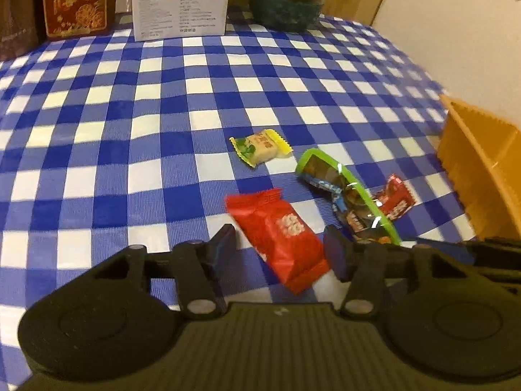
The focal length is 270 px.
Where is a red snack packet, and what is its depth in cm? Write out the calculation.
Location: (284, 236)
Edge pixels: (256, 251), (300, 217)
Size in pixels = sqrt((300 - 256)**2 + (251 - 217)**2) = 56 px
Physical size ~ 3.4 cm
Distance from the camera = focal length * physical size / size in pixels = 270 * 3.4 / 56 = 16.4 cm
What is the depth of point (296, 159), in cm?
22.9
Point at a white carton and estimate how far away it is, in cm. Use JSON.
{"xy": [180, 5], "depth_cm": 29.5}
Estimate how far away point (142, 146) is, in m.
0.201
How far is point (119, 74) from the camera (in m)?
0.254
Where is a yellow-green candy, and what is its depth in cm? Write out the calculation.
Location: (261, 147)
Edge pixels: (258, 132), (265, 162)
Size in pixels = sqrt((265 - 258)**2 + (162 - 132)**2) = 31 px
Physical size ~ 2.6 cm
Distance from the camera = focal length * physical size / size in pixels = 270 * 2.6 / 31 = 22.6 cm
